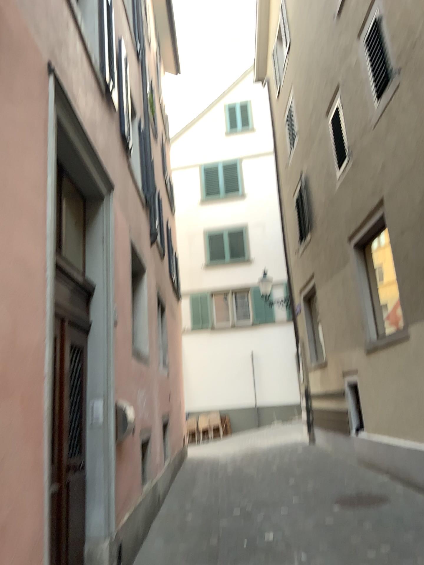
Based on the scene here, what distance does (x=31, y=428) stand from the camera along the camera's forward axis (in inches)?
87.0

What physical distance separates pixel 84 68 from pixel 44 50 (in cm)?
105

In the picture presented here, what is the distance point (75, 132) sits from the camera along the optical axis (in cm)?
345

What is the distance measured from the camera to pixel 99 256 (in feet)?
14.0

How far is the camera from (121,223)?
193 inches

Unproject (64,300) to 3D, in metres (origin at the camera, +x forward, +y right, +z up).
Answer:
(3.32, -1.04, -0.13)

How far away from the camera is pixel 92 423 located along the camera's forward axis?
3.66 meters

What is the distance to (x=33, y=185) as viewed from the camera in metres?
2.49

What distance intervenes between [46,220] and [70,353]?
4.20ft

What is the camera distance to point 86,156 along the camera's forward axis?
12.2 ft

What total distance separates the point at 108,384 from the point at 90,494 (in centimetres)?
84

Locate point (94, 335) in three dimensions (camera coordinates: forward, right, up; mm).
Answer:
(3928, -977, -452)

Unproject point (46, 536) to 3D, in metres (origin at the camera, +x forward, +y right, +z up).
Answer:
(2.30, -0.81, -1.24)

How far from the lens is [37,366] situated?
2.33 metres

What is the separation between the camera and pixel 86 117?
3707 millimetres
